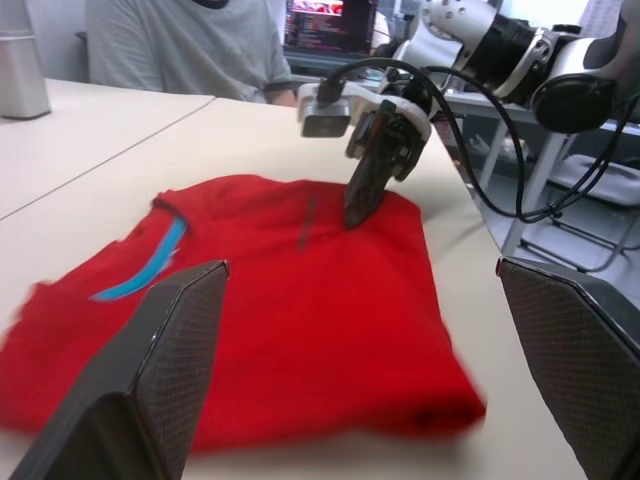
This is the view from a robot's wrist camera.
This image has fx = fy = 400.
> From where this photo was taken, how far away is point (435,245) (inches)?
12.2 inches
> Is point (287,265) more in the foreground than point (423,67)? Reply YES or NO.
YES
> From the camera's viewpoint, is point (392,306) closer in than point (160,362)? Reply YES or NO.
NO
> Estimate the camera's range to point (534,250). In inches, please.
72.2 inches
